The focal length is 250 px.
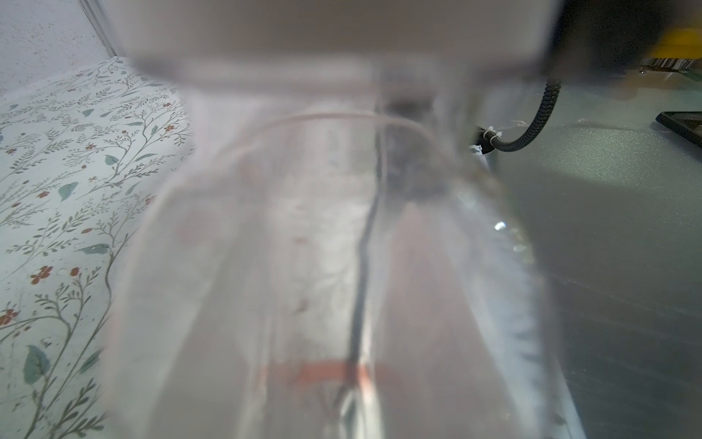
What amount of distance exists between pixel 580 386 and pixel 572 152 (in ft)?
0.892

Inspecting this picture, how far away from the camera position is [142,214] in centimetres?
25.4

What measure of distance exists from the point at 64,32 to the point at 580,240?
100.3cm

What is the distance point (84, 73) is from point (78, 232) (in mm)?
527

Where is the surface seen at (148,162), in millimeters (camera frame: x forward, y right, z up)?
(312, -235, 63)

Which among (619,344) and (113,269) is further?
(113,269)

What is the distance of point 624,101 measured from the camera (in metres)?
0.384

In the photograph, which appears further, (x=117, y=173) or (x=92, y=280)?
(x=117, y=173)

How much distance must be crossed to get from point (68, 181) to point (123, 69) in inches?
15.67

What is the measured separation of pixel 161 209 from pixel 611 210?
44.9cm

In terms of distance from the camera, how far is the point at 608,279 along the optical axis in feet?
0.635

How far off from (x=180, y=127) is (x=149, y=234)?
20.1 centimetres

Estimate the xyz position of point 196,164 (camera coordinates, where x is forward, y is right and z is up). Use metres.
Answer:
(0.298, -0.166, 0.058)

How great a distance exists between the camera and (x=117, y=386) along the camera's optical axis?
0.512 ft

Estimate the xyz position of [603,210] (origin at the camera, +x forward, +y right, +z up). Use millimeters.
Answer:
(239, 263, 5)

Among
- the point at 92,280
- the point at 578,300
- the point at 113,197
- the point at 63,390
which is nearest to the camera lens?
the point at 63,390

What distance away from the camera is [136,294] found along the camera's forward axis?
0.196m

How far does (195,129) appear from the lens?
1.093 ft

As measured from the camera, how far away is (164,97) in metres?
0.439

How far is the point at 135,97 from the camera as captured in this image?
17.49 inches

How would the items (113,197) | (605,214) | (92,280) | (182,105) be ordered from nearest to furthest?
(92,280) → (605,214) → (113,197) → (182,105)

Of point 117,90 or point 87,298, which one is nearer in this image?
point 87,298

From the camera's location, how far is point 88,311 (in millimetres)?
190
